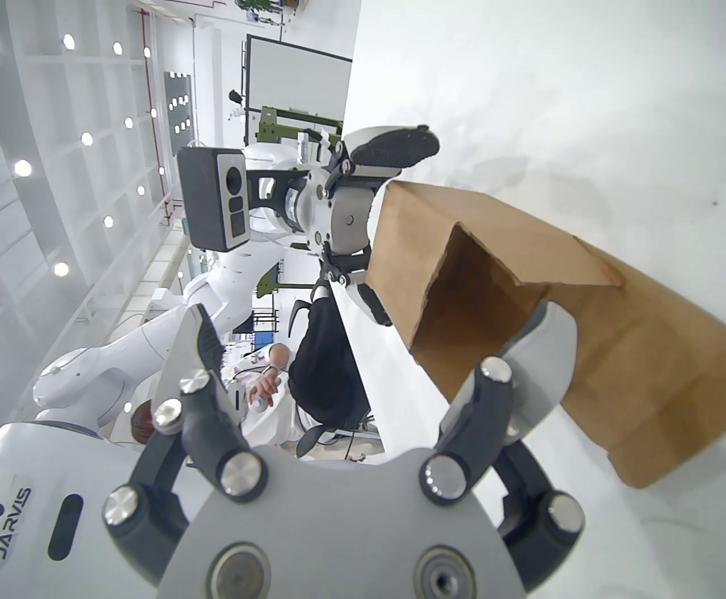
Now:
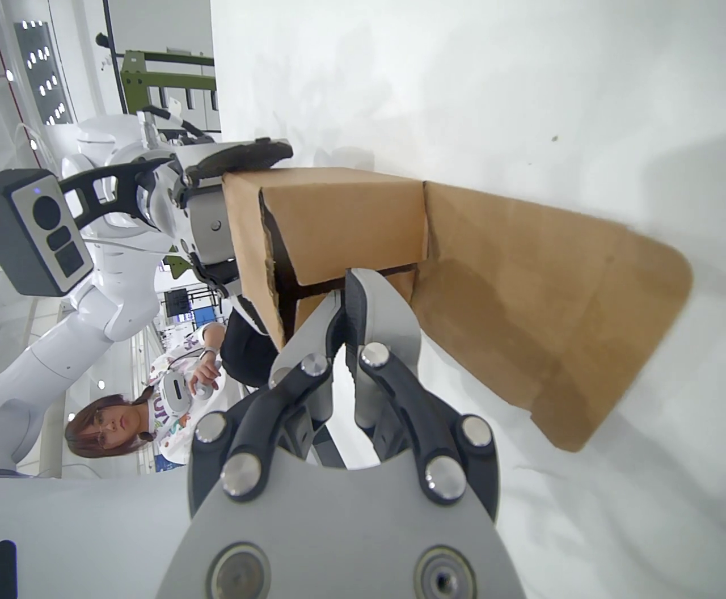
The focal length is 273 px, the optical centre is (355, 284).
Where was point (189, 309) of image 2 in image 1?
[252, 331]
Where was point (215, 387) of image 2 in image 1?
[270, 403]
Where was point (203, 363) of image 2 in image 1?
[265, 376]
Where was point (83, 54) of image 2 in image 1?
[214, 105]
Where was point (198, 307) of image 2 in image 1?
[260, 330]
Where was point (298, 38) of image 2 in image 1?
[439, 107]
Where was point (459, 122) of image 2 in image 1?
[602, 178]
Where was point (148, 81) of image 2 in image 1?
[279, 132]
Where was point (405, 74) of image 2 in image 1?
[549, 139]
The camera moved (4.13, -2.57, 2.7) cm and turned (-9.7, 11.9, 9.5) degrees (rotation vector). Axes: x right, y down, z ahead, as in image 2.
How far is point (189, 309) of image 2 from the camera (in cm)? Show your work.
In image 1: (252, 331)
Lens distortion: small
With the camera's turn undone = (252, 331) rotated by (9.7, -11.9, -9.5) degrees = (190, 309)
Shift in x = 190 - 189 = 1 px, too small to triangulate
Estimated depth ≈ 535.5 cm
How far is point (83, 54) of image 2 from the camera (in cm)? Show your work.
In image 1: (214, 105)
Lens distortion: too large to triangulate
Estimated depth ≈ 383.8 cm
